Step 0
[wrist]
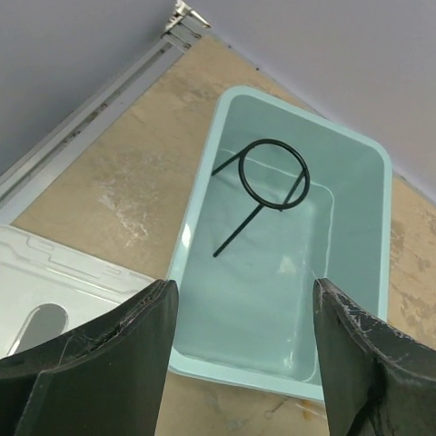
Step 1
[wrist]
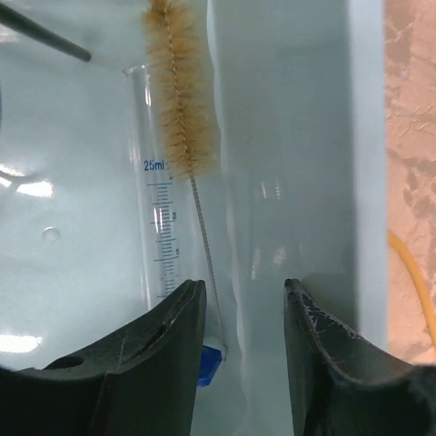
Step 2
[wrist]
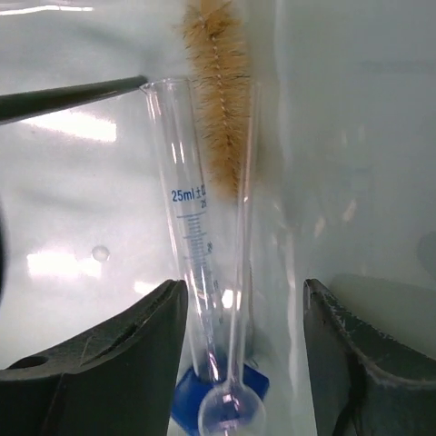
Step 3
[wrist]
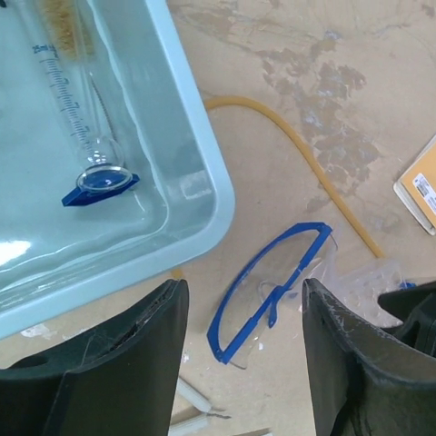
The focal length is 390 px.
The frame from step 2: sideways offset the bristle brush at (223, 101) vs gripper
The left/right gap between the gripper fingers and the bristle brush at (223, 101) measures 12 mm to the left.
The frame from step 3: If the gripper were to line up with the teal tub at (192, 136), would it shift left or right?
Measured against the claw, the teal tub at (192, 136) lies left.
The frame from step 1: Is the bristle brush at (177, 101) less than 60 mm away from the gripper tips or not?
No.
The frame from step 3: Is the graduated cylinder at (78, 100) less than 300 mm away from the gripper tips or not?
Yes.
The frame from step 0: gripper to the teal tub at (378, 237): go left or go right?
Compared with the jaws, the teal tub at (378, 237) is off to the right.
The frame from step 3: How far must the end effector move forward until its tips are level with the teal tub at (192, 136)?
Along the gripper's pointing direction, the teal tub at (192, 136) lies ahead of the fingertips by 95 mm.
